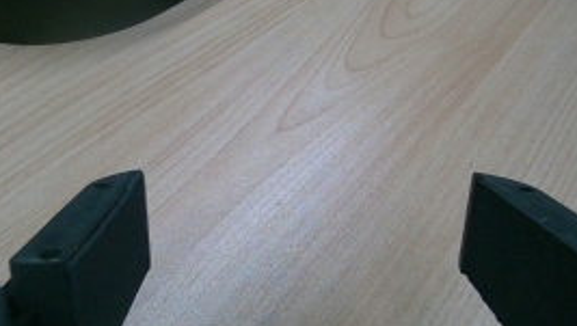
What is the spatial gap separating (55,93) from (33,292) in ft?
0.471

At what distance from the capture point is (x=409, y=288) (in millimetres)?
139

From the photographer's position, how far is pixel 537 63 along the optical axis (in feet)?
0.683

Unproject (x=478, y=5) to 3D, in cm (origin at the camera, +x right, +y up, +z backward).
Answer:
(9.3, 7.7, -23.7)

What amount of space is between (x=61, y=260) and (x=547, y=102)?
190 mm

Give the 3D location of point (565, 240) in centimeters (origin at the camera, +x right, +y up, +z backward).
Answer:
(4.1, -1.2, -7.1)

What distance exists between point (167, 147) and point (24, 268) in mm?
109

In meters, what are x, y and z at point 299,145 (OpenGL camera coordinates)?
(0.004, 0.006, -0.174)

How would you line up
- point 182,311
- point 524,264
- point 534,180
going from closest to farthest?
point 524,264
point 182,311
point 534,180

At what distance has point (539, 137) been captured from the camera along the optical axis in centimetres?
18.0

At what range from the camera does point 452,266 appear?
14.4cm

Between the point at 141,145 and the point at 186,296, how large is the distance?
6.4 cm

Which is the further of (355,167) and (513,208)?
(355,167)

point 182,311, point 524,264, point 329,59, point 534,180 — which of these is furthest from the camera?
point 329,59

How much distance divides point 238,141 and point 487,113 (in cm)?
9.7

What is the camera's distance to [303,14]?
229mm

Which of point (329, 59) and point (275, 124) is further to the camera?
point (329, 59)

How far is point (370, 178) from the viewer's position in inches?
6.50

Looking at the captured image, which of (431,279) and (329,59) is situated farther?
(329,59)

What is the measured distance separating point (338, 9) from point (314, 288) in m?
0.147

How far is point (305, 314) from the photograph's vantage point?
13.3 centimetres

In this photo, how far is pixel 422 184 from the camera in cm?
16.4

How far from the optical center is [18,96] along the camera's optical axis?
0.186 meters
